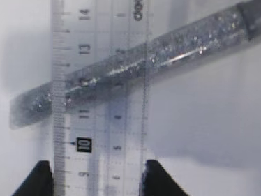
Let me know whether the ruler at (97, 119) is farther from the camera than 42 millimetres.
Yes
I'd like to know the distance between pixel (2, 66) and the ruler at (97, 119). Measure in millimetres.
65
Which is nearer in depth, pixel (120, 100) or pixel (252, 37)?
pixel (120, 100)
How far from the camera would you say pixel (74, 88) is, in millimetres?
100
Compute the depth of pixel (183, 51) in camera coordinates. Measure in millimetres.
126
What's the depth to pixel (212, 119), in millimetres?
141
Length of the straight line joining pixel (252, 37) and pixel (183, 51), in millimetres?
24
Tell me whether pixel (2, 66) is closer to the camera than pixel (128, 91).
No
